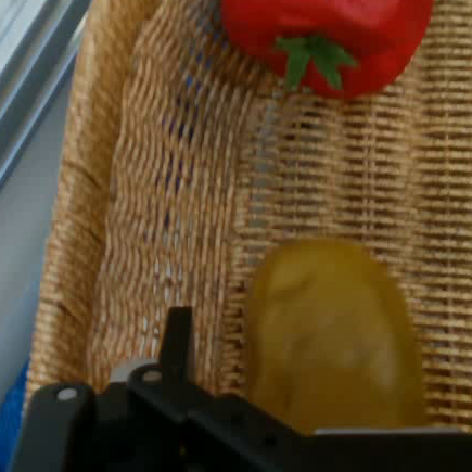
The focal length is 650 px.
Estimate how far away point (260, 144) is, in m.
0.264
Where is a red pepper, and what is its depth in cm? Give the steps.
Location: (328, 11)
Endpoints: (224, 24), (426, 24)
Apparent size = 426 - 224 = 202 px
Real size ~ 7.0 cm
Distance = focal length * real size / apparent size = 650 * 7.0 / 202 = 22.5 cm
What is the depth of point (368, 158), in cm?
25.5
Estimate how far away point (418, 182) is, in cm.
24.9
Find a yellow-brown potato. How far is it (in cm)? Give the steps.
Location: (334, 332)
Endpoints: (245, 339), (414, 329)
Apparent size = sqrt((414 - 245)**2 + (339 - 329)**2) = 169 px
Real size ~ 4.8 cm
Distance = focal length * real size / apparent size = 650 * 4.8 / 169 = 18.5 cm
